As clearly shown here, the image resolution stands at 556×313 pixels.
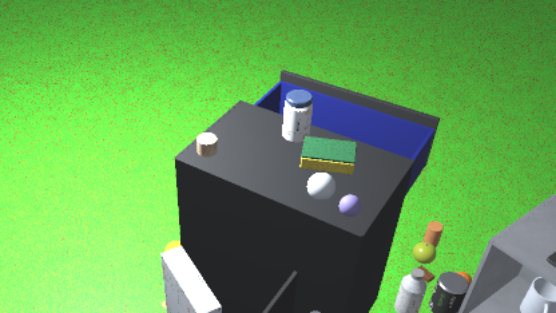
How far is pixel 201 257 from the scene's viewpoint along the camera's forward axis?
4.780ft

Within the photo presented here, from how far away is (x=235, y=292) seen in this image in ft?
4.791

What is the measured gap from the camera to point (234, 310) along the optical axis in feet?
4.952

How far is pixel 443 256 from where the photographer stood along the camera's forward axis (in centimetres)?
177.8

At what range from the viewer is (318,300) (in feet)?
4.304

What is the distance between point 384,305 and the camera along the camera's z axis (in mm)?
1618
